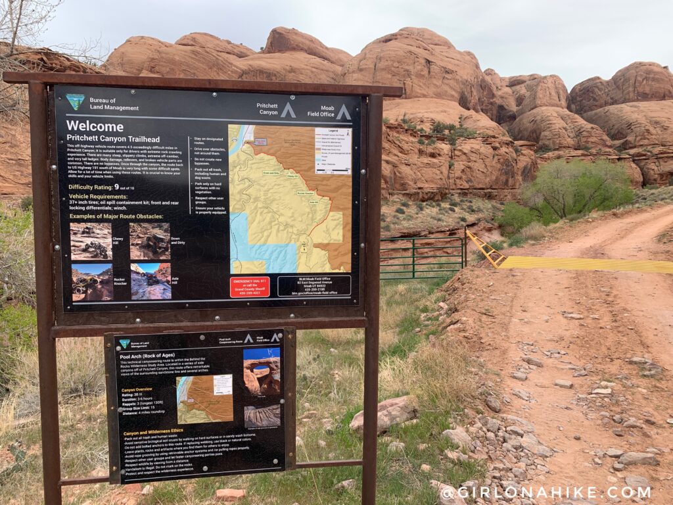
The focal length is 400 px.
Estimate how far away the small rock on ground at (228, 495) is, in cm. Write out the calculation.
Edge pixels: (215, 495), (245, 495)
Actual size ≈ 23.7 cm
Size in the image = 245 - 215 = 30 px
Distance from the camera = focal length × actual size / size in the image = 400 × 23.7 / 30 = 316.0 cm
